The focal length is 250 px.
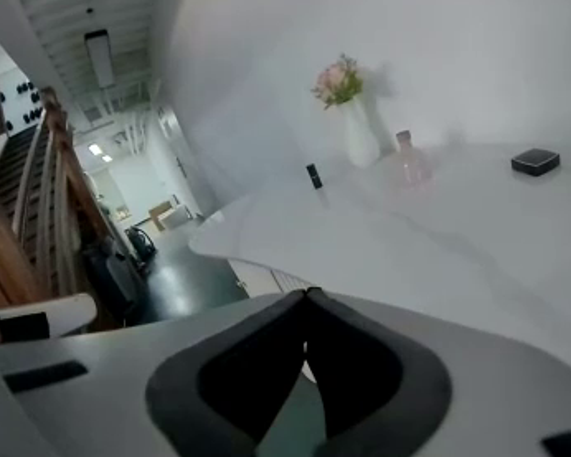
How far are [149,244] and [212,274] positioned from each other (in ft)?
5.904

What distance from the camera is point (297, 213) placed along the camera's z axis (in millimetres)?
531

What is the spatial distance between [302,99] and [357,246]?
64.0 centimetres

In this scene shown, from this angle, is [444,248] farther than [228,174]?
No

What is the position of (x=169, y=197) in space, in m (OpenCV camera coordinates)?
(-1.937, -0.461, 3.968)

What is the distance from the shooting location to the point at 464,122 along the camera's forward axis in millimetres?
420

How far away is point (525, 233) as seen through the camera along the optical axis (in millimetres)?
194

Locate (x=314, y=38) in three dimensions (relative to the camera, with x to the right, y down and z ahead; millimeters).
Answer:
(75, -545, 577)

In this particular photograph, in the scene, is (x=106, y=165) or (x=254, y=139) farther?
(x=106, y=165)

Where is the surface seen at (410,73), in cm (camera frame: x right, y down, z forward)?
(28.5, -34.5, 44.6)

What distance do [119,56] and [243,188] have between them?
199.6cm

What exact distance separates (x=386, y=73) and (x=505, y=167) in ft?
1.182

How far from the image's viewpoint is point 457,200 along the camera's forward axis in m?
0.306

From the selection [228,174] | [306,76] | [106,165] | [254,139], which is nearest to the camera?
[306,76]

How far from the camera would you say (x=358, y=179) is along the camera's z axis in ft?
1.867

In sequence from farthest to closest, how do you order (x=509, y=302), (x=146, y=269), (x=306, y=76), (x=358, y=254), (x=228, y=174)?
(x=146, y=269)
(x=228, y=174)
(x=306, y=76)
(x=358, y=254)
(x=509, y=302)

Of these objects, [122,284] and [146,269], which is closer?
[122,284]

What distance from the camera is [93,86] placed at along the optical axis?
2110 millimetres

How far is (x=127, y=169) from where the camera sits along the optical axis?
356.0 centimetres

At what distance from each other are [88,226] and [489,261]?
2.598 meters

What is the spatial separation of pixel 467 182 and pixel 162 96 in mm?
2738

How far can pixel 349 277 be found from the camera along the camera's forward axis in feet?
0.920

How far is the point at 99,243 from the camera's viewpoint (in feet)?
5.479
